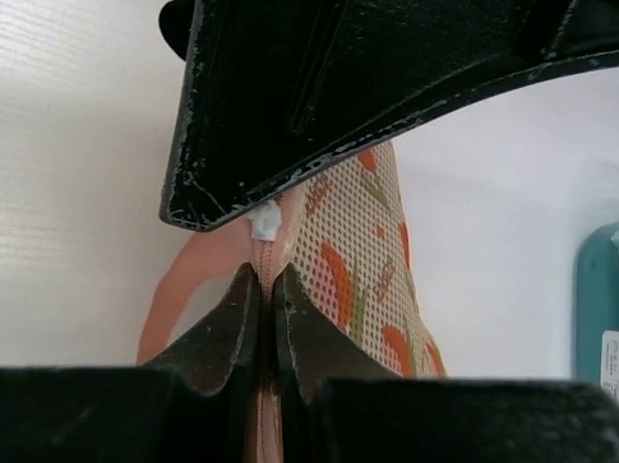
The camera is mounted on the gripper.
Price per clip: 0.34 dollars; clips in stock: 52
depth from camera for point (194,375)
Use centimeters. Leave out the unit.

7.4

Give me the depth of point (106,345). Use centimeters. Leave out the unit.

21.1

Quick one: depth of the pink zipper strip at (267,274), in centimeters? Leave out the unit.

13.4

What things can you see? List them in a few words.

Patterned mesh fabric, pink zipper strip, teal object with label

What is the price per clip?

0.34 dollars

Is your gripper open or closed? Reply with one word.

Closed

Which has more distance from the camera: point (364,78) or point (592,129)?

point (592,129)

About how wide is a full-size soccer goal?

About 7.3 meters

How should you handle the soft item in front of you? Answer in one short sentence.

Pull it gently and slowly so the fabric doesn't snag or tear.

